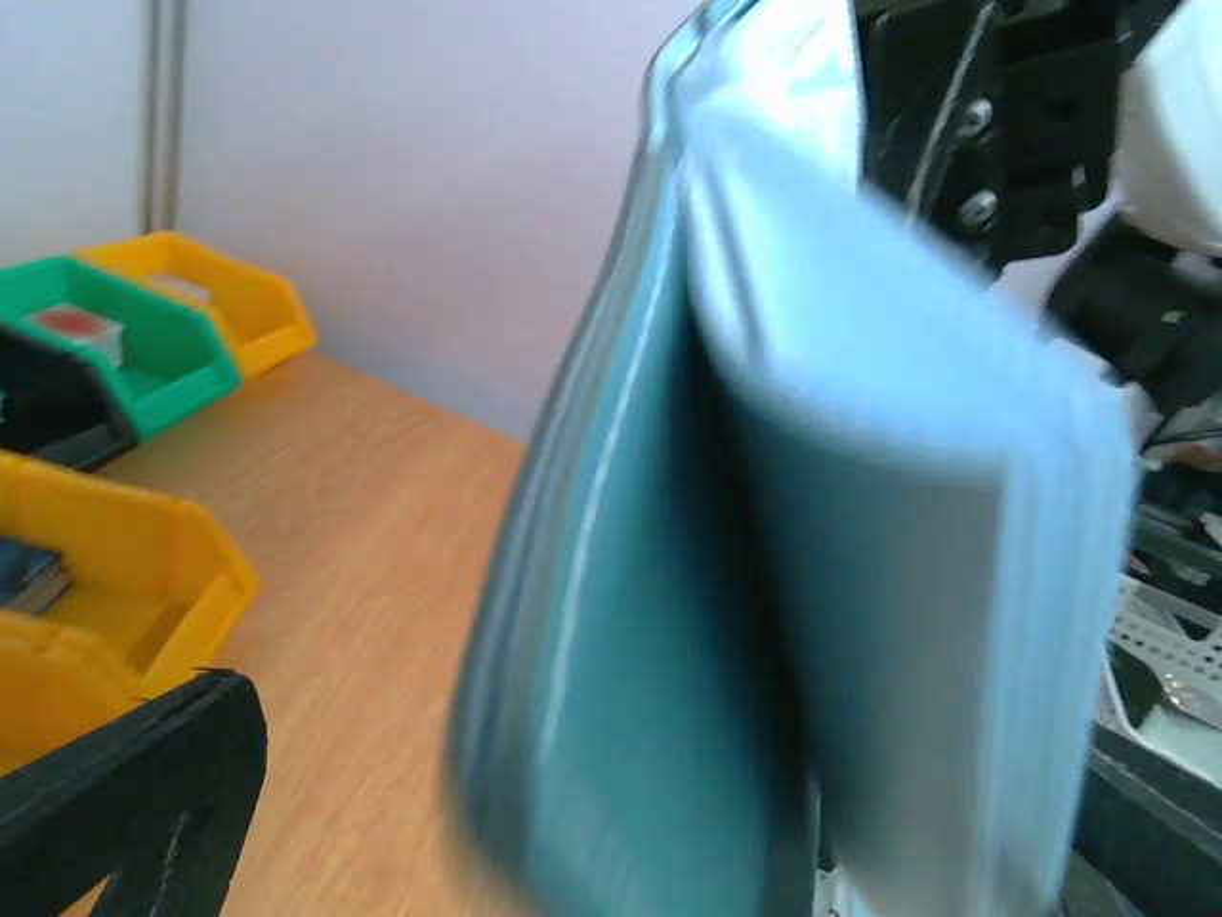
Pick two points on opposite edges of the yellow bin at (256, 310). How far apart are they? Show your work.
Physical size ≈ 18.8 cm
Edge pixels: (140, 237), (300, 352)
Size in the image = √((300 − 140)² + (352 − 237)²) = 197 px
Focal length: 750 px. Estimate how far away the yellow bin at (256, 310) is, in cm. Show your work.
Depth = focal length × physical size ÷ size in the image = 750 × 18.8 ÷ 197 = 71.6 cm
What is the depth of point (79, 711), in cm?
35.6
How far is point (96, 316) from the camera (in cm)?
64.5
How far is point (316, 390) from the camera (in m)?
0.741
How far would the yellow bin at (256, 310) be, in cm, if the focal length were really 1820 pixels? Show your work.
Depth = focal length × physical size ÷ size in the image = 1820 × 18.8 ÷ 197 = 173.7 cm
